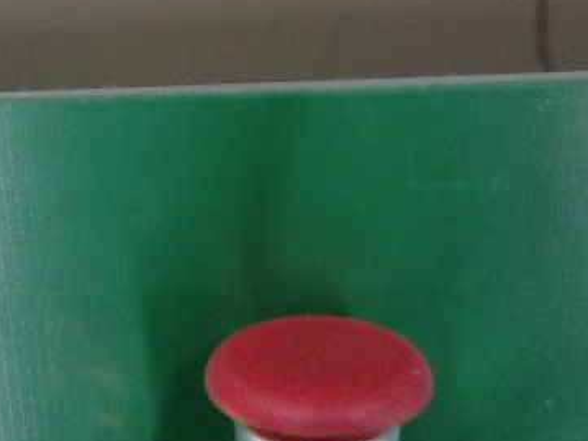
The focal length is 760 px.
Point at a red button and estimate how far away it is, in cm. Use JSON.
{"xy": [313, 382], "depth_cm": 12.5}
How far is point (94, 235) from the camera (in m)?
0.143
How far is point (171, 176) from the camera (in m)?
0.140
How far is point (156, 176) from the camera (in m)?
0.140
